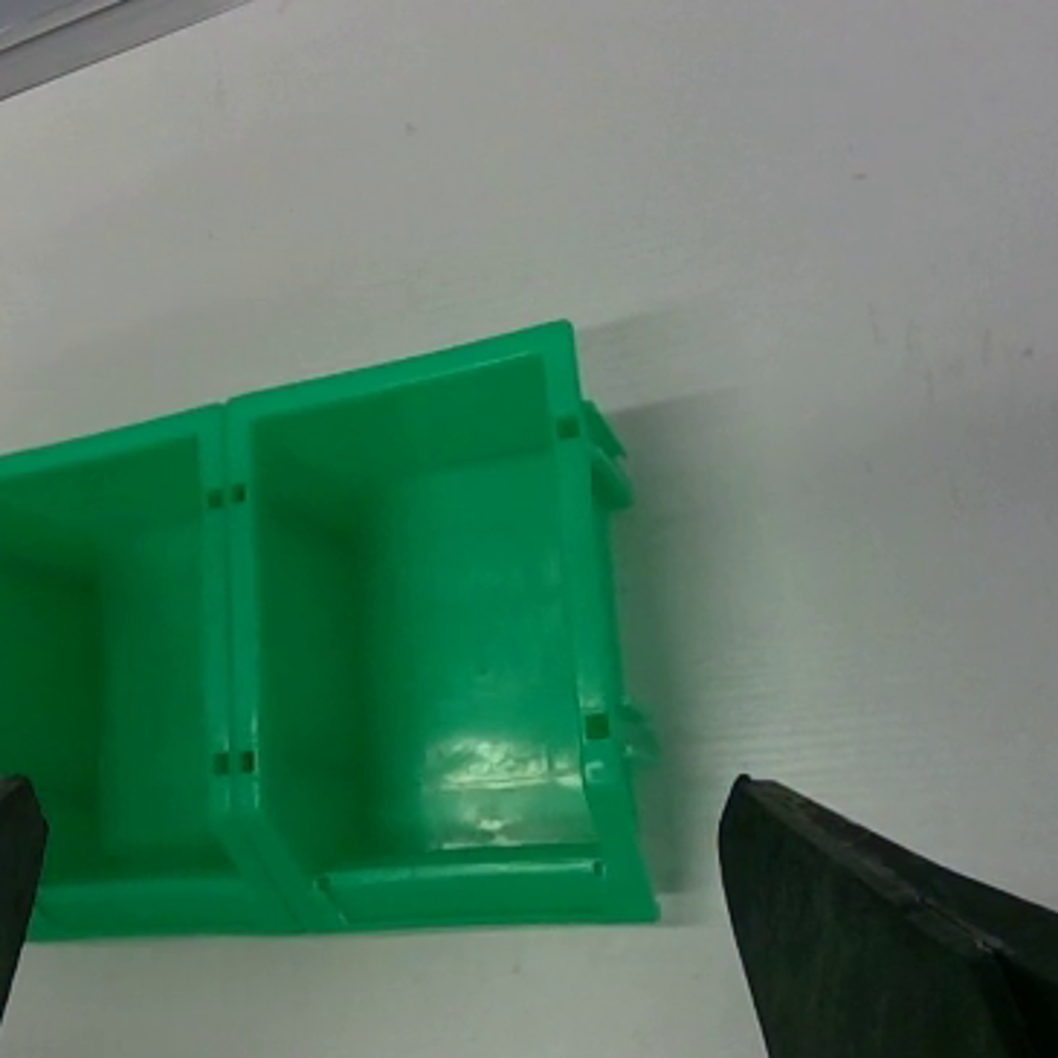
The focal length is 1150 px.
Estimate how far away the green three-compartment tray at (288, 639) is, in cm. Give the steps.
Physical size ≈ 18.2 cm
Edge pixels: (174, 416), (191, 932)
Apparent size = sqrt((191 - 174)^2 + (932 - 416)^2) = 516 px
Distance = focal length * physical size / apparent size = 1150 * 18.2 / 516 = 40.6 cm
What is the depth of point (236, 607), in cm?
37.2
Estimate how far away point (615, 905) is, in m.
0.346
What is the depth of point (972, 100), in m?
0.377
